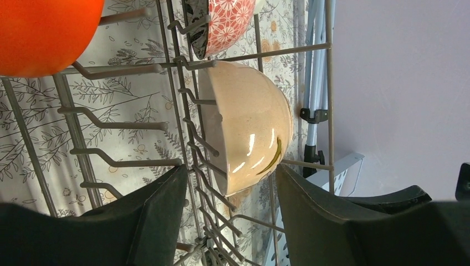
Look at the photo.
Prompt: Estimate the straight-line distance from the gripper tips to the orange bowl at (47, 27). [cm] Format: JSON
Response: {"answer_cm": 11.3}

